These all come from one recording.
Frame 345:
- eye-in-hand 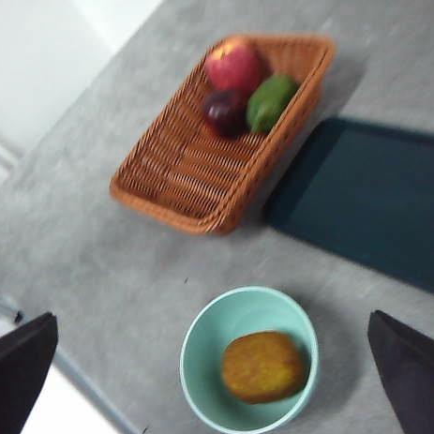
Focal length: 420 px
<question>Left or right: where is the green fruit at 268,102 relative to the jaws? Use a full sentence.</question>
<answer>In the photo, the green fruit at 268,102 is found to the right of the gripper.</answer>
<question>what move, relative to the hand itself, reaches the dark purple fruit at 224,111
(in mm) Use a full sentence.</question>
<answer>Relative to the jaws and in their own frame, the dark purple fruit at 224,111 is 14 millimetres right, 14 millimetres up and 423 millimetres forward.</answer>
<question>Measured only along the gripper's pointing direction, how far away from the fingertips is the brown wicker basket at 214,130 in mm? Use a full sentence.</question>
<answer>The forward offset of the brown wicker basket at 214,130 from the gripper's fingertips along the gripper's axis is 440 millimetres.</answer>
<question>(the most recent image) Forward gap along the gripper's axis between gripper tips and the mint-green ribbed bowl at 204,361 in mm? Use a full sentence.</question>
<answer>The remaining forward travel before the fingers are even with the mint-green ribbed bowl at 204,361 is 210 millimetres.</answer>
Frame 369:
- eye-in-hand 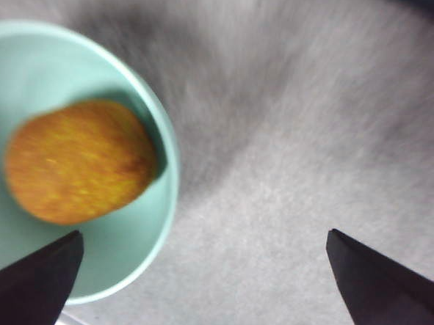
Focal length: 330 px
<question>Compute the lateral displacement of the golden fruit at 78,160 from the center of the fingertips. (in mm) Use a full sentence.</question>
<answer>To be in line with the golden fruit at 78,160, the fingertips should slide 56 millimetres left.</answer>
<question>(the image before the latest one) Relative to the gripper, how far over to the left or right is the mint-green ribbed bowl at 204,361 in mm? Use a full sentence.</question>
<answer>Seen from the wrist camera, the mint-green ribbed bowl at 204,361 is offset from the fingertips by 8 millimetres left.</answer>
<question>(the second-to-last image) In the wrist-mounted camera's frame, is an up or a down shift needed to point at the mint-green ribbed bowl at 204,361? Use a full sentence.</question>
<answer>In the wrist camera image, pointing straight at the mint-green ribbed bowl at 204,361 requires the gripper to move down.</answer>
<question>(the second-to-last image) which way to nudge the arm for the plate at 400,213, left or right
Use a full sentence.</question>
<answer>Measured against the claw, the plate at 400,213 lies right.</answer>
